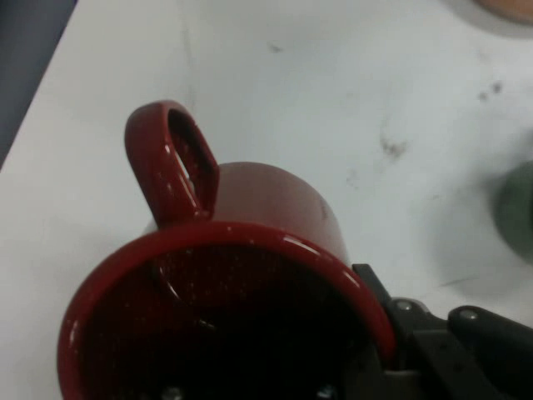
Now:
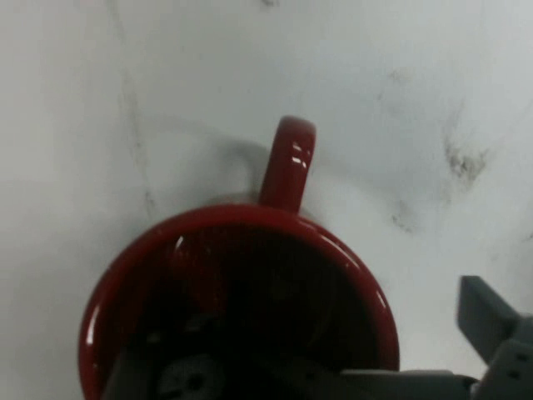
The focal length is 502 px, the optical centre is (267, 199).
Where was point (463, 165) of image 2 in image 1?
[391, 148]
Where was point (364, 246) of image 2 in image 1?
[328, 197]
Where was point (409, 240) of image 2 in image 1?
[357, 195]
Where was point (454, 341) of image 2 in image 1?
[386, 264]
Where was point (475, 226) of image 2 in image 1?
[400, 188]
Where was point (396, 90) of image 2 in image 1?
[351, 102]
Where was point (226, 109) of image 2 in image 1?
[248, 109]
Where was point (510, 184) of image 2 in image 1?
[422, 162]
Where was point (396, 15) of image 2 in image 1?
[351, 59]
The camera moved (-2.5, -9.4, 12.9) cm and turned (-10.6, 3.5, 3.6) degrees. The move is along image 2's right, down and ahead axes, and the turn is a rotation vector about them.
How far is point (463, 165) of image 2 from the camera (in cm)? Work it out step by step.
Same point in image 1: (391, 148)
Lens distortion: small
With the camera's turn undone = (391, 148) rotated by (10.6, -3.5, -3.6) degrees = (356, 46)
Disparity in y = 46 - 165 = -119 px
Pixels from centre = 46 - 199 = -153 px
Depth = (focal length * move down - pixels from centre * move ahead) / disparity = (502 * (-9.4) - (-153) * 12.9) / (-119) = (-4718.8 - (-1973.7)) / (-119) = -2745.1 / (-119) = 23.1 cm
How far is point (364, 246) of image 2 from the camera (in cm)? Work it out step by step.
Same point in image 1: (328, 197)
Lens distortion: small
With the camera's turn undone = (328, 197) rotated by (10.6, -3.5, -3.6) degrees = (295, 100)
Disparity in y = 100 - 246 = -146 px
Pixels from centre = 100 - 199 = -99 px
Depth = (focal length * move down - pixels from centre * move ahead) / disparity = (502 * (-9.4) - (-99) * 12.9) / (-146) = (-4718.8 - (-1277.1)) / (-146) = -3441.7 / (-146) = 23.6 cm
